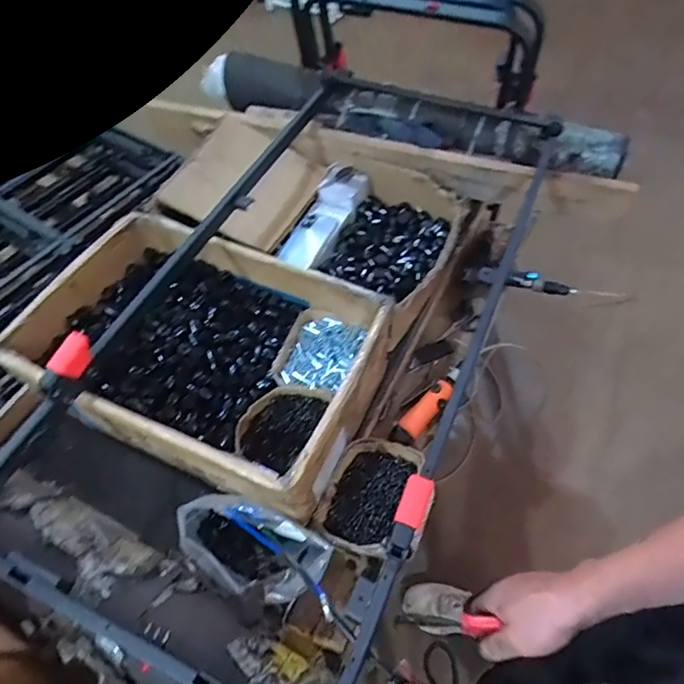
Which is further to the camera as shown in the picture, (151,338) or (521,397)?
(521,397)

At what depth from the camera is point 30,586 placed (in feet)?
1.769

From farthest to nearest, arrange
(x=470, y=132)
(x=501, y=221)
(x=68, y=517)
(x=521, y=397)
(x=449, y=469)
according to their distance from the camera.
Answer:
(x=521, y=397) > (x=449, y=469) > (x=501, y=221) > (x=470, y=132) > (x=68, y=517)

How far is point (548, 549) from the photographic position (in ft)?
5.295

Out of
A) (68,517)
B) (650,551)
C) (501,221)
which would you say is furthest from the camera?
(501,221)

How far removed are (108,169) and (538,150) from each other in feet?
5.805

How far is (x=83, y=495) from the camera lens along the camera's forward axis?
2.826 feet

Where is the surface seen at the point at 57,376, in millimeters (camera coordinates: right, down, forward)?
(-363, 44, 649)

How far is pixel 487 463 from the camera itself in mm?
1621

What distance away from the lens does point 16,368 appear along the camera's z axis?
0.739 metres

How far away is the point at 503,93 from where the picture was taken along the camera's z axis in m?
1.163

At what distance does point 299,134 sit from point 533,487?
1.301 meters

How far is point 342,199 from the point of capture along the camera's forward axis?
1.081 m

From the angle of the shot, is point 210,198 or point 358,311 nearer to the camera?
point 358,311

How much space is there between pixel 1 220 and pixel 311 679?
1797 mm

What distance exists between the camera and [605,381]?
1686 millimetres

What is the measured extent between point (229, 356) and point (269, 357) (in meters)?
0.075

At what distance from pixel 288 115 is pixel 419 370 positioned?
69.0 cm

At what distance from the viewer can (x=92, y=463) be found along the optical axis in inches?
34.20

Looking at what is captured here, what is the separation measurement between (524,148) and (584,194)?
0.169 meters

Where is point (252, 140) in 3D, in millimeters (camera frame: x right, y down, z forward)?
(-199, -450, 1124)

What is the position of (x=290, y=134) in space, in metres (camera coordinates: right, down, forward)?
(-0.104, -0.425, 1.030)

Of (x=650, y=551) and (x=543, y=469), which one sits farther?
(x=543, y=469)
